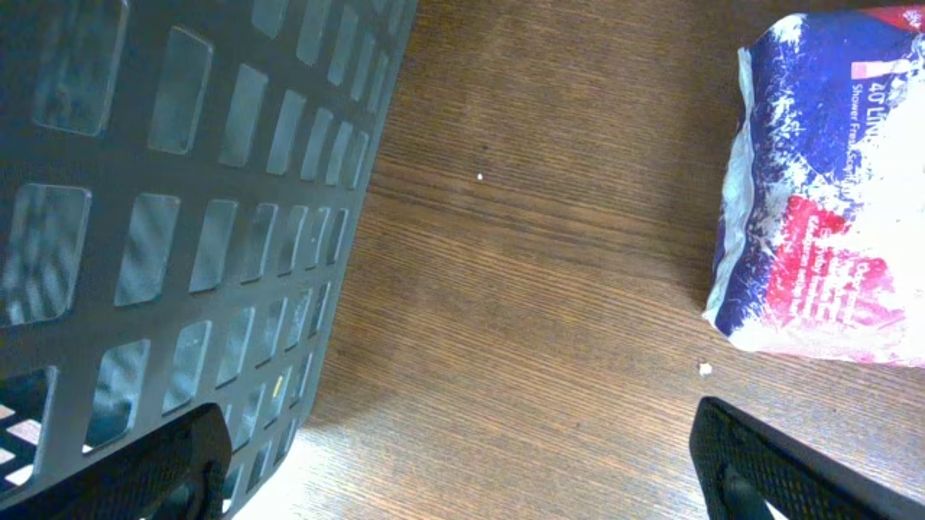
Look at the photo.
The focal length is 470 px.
Q1. How much lateral travel brings the tool tip in line with the grey basket at <194, 110>?
A1. left: 6.4 cm

Q2. Depth estimate for the grey basket at <194, 110>, please.
A2. 11.2 cm

Q3. Relative to where the hand is now, is the blue-and-red package at <817, 295> left or right?
A3. right

